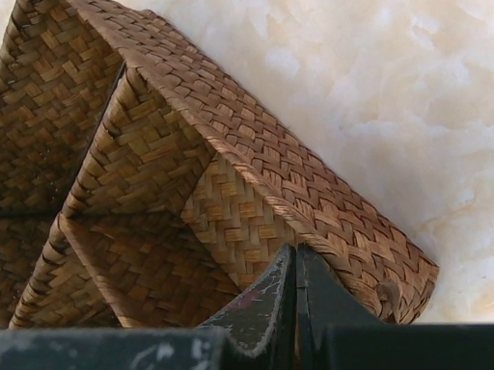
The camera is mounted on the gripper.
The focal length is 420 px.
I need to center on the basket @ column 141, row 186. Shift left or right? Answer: left
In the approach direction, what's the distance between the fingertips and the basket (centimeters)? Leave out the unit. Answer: 7.0
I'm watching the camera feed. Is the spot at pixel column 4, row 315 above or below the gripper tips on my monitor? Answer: below
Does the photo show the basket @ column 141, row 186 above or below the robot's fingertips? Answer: above
